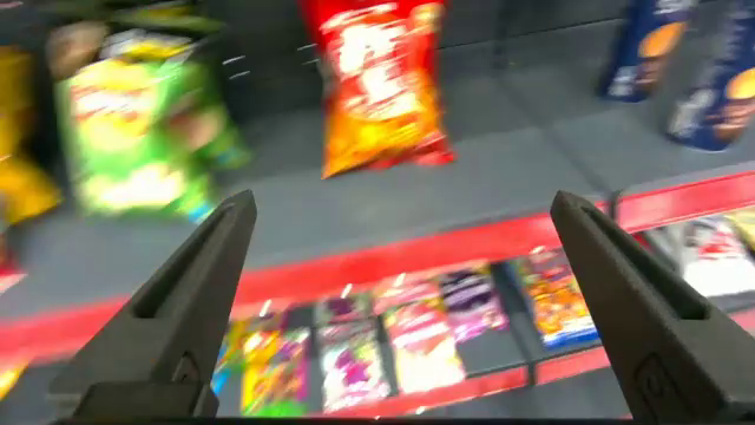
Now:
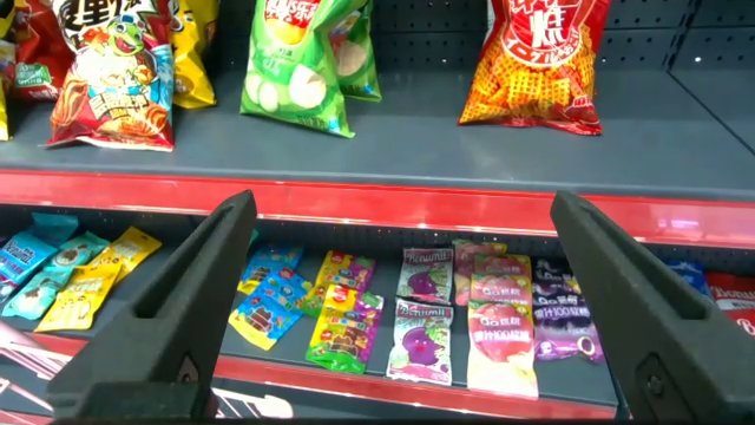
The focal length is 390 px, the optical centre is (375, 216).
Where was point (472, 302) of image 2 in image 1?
[389, 309]
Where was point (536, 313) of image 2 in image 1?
[446, 301]
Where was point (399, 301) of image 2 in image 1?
[321, 329]
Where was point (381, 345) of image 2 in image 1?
[314, 379]
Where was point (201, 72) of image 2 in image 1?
[27, 177]
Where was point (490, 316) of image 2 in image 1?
[407, 318]
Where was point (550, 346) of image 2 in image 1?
[464, 328]
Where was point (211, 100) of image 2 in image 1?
[50, 204]
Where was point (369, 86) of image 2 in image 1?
[232, 150]
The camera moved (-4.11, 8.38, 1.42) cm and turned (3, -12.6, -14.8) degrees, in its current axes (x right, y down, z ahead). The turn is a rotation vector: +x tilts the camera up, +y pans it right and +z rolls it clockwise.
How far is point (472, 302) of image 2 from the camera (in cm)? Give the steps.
In image 1: (389, 309)
Lens distortion: small
Without the rotation = (389, 309) rotated by (-3, 12.6, 14.8) degrees = (448, 345)
Parallax in y = 345 - 302 = 43 px
Pixels from centre = 345 - 216 = 129 px
Depth = (focal length * move down - pixels from centre * move ahead) / parallax = (390 * 8.38 - 129 * 1.42) / 43 = (3268.2 - 183.18) / 43 = 3085.02 / 43 = 71.7 cm
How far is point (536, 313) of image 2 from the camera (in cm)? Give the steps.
In image 1: (446, 301)
Lens distortion: small
Without the rotation = (446, 301) rotated by (-3, 12.6, 14.8) degrees = (511, 357)
Parallax in y = 357 - 313 = 44 px
Pixels from centre = 357 - 216 = 141 px
Depth = (focal length * move down - pixels from centre * move ahead) / parallax = (390 * 8.38 - 141 * 1.42) / 44 = (3268.2 - 200.22) / 44 = 3067.98 / 44 = 69.7 cm
